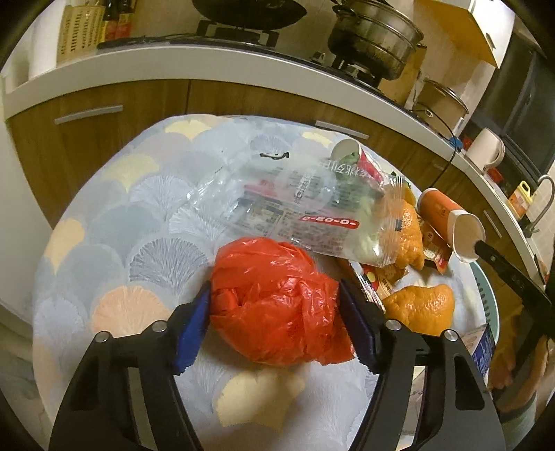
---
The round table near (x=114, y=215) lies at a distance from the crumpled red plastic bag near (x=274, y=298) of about fourteen centimetres.
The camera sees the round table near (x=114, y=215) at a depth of thirteen centimetres.
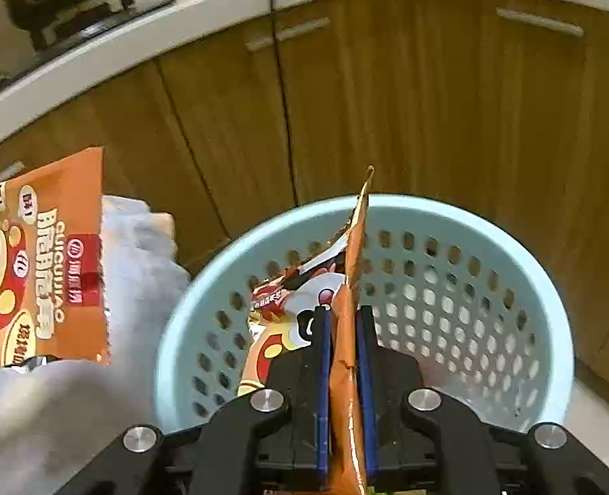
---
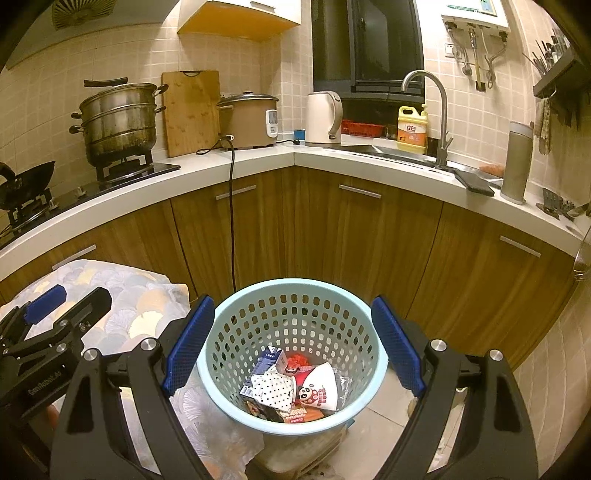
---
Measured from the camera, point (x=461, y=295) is fifty-one centimetres away.
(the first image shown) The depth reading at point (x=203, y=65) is twenty-two centimetres.
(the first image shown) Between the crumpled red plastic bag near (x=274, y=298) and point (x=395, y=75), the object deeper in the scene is point (x=395, y=75).
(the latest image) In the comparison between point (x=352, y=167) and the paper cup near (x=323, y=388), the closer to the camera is the paper cup near (x=323, y=388).
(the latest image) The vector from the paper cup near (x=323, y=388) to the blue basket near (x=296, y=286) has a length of nineteen centimetres.
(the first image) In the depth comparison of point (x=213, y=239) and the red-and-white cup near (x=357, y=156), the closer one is point (x=213, y=239).
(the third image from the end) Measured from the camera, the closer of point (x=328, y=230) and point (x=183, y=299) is point (x=183, y=299).
